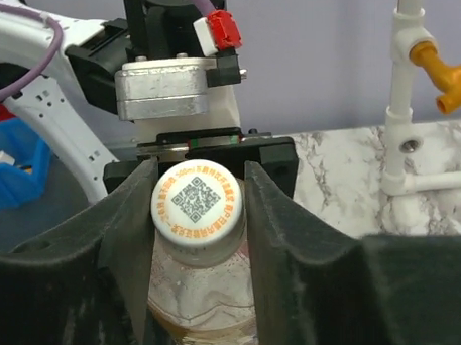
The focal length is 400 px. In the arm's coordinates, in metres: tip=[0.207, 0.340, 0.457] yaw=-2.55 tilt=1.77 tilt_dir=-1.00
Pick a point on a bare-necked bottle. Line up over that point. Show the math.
Bare-necked bottle: at (200, 300)
Going straight down, the gripper lands: below the picture
Offset right in the picture ≈ -0.006 m
Offset up in the picture ≈ -0.033 m (measured parallel to the ground, though from here the point appears above the landing spot)
Picture right, in the arm's axes = (cos(yaw), sin(yaw)) = (cos(-2.55), sin(-2.55)) = (-0.830, -0.558)
Picture up, in the arm's axes = (-sin(yaw), cos(yaw)) = (0.558, -0.830)
Move = offset right · picture right + offset up · picture up = -0.006 · (-0.830, -0.558) + (-0.033) · (0.558, -0.830) = (-0.013, 0.031) m
New position = tip + move = (0.207, 0.340) + (-0.013, 0.031) = (0.194, 0.371) m
Distance to move = √((-0.013)² + 0.031²) = 0.034 m
Lined up before moving (within 0.02 m)? 0.034 ≥ 0.02, so no
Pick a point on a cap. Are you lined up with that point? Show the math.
Cap: at (198, 199)
Going straight down, the gripper lands: below the picture
Offset right in the picture ≈ 0.002 m
Offset up in the picture ≈ -0.027 m (measured parallel to the ground, though from here the point appears above the landing spot)
Picture right, in the arm's axes = (cos(yaw), sin(yaw)) = (cos(-2.55), sin(-2.55)) = (-0.830, -0.558)
Picture up, in the arm's axes = (-sin(yaw), cos(yaw)) = (0.558, -0.830)
Move = offset right · picture right + offset up · picture up = 0.002 · (-0.830, -0.558) + (-0.027) · (0.558, -0.830) = (-0.017, 0.021) m
New position = tip + move = (0.207, 0.340) + (-0.017, 0.021) = (0.190, 0.361) m
Distance to move = √((-0.017)² + 0.021²) = 0.027 m
Lined up (within 0.02 m)? 0.027 ≥ 0.02, so no
